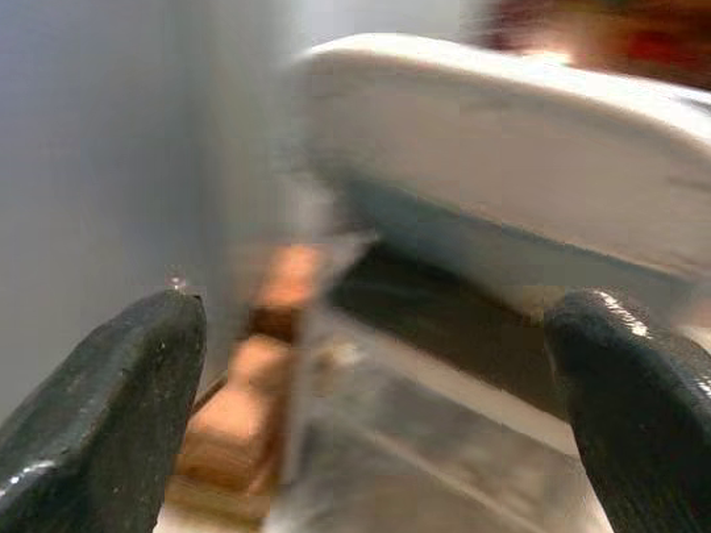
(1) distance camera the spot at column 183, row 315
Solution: 0.085 m
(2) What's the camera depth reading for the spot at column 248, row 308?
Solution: 0.865 m
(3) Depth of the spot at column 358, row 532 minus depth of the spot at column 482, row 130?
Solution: 0.441 m
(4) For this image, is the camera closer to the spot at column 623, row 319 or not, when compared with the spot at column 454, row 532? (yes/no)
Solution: yes
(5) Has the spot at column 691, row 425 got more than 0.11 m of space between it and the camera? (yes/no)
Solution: no
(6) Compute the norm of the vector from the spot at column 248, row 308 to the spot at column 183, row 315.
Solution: 0.796 m
